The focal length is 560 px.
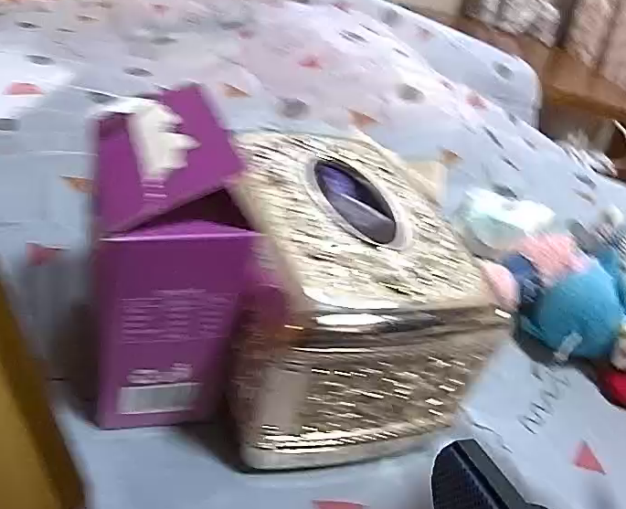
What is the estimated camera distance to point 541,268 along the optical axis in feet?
1.313

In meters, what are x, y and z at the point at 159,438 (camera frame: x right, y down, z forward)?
(-0.074, 0.091, 0.259)

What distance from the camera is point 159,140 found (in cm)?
22.4

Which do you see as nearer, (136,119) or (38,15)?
(136,119)

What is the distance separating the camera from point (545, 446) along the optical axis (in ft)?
1.040

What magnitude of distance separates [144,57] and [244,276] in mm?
607

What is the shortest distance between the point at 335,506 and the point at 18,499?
0.490 ft

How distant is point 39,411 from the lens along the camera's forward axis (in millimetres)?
221

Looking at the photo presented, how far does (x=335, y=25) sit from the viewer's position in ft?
2.542

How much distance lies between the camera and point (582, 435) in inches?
13.03

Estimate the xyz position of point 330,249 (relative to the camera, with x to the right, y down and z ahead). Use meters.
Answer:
(0.008, -0.002, 0.244)

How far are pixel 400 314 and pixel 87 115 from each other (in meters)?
0.427

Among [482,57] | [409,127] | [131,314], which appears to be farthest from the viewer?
[482,57]

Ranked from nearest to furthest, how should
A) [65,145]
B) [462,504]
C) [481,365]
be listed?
[462,504] < [481,365] < [65,145]

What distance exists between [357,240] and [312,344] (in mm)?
60

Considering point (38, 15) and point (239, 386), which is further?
point (38, 15)

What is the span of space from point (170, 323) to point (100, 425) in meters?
0.074

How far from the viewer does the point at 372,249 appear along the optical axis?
252 mm

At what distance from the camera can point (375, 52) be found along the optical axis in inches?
27.81

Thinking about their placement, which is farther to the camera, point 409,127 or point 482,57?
point 482,57

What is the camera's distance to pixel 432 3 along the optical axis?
1.415m

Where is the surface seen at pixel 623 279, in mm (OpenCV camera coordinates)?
(235, 16, 375)

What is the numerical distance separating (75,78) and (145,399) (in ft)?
1.568
